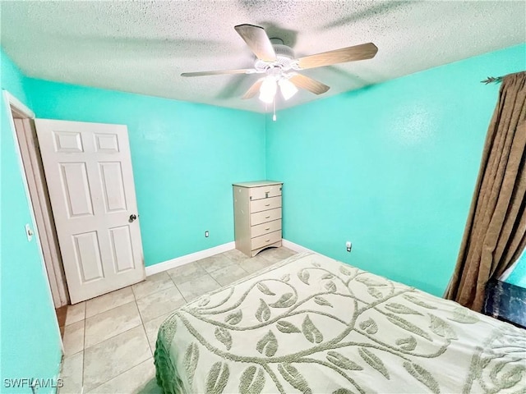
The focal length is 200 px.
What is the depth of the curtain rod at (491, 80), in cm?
151.9
